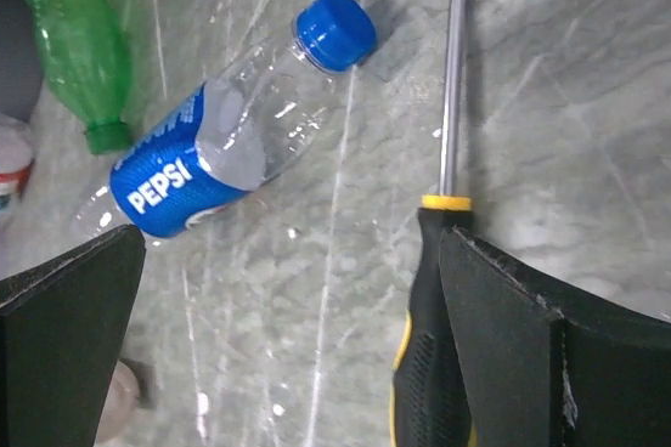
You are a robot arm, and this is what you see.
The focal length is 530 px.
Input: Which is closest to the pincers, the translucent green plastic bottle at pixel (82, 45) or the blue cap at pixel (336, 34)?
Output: The blue cap
